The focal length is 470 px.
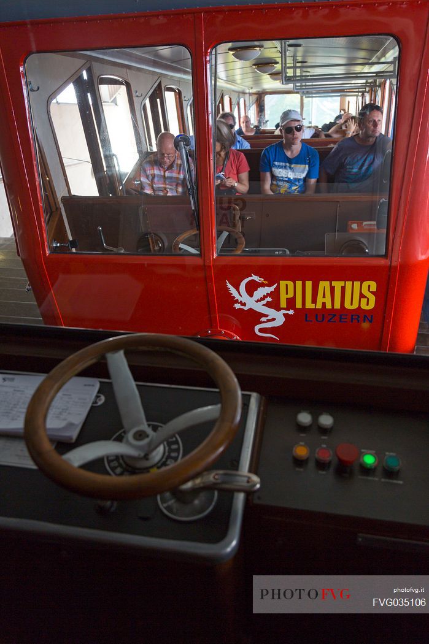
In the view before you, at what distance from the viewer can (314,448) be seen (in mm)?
1104

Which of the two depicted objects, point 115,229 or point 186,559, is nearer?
point 186,559

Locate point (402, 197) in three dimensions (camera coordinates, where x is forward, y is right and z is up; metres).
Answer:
(2.08, 0.84, 0.56)

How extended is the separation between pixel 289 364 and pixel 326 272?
3.81 feet

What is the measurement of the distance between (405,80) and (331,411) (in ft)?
4.92

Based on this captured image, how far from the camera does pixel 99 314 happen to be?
2.63 metres

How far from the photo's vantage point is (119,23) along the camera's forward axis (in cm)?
201

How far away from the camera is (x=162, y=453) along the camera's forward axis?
97 centimetres

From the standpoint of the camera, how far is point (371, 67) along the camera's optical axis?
2.01 m

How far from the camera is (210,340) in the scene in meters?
1.31

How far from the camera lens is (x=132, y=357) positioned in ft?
4.29

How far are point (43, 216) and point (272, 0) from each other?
1465mm

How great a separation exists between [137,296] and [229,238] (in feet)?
1.97

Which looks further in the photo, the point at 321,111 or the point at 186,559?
the point at 321,111

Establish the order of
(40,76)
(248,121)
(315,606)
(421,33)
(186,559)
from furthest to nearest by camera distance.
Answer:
(248,121), (40,76), (421,33), (315,606), (186,559)

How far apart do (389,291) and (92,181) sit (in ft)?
5.30

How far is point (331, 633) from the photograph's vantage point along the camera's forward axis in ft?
3.88

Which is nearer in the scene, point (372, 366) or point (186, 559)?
point (186, 559)

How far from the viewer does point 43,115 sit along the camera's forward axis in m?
2.31

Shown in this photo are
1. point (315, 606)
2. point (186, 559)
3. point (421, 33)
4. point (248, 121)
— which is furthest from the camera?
point (248, 121)

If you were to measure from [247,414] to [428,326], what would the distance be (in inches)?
74.6

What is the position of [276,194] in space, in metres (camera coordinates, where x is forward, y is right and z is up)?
(2.41, 0.32, 0.66)

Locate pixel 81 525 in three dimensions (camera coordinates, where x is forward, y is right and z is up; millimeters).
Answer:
(943, -269, -412)
